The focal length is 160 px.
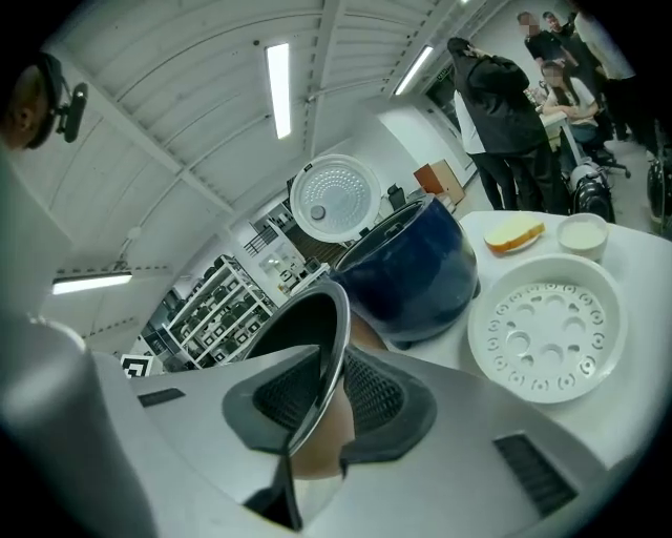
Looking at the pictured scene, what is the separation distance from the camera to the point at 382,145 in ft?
8.994

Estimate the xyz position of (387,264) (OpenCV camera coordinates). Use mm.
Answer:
(74, -2, 206)

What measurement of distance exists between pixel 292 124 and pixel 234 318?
3431 mm

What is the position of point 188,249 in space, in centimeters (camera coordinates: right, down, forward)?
(-290.2, -32.8, 253.4)

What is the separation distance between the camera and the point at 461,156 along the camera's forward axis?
265.4 centimetres

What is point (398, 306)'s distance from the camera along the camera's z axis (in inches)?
8.73

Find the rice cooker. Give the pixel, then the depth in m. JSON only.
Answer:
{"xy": [411, 274], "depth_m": 0.203}

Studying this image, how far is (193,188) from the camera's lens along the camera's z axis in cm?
169.4

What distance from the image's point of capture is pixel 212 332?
239.8 cm

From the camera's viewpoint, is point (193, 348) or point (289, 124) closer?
point (289, 124)

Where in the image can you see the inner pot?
[337, 314]

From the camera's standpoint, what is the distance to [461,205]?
230.8cm

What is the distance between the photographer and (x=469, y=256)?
0.216 metres

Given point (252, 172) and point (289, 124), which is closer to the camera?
point (289, 124)

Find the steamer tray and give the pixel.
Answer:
[545, 328]

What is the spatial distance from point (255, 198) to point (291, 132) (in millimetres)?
1386

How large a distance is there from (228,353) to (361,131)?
5.262 m

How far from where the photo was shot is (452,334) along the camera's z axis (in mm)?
228

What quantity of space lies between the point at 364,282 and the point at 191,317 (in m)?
3.611

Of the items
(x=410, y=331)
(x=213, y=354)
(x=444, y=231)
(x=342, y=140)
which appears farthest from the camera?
(x=342, y=140)
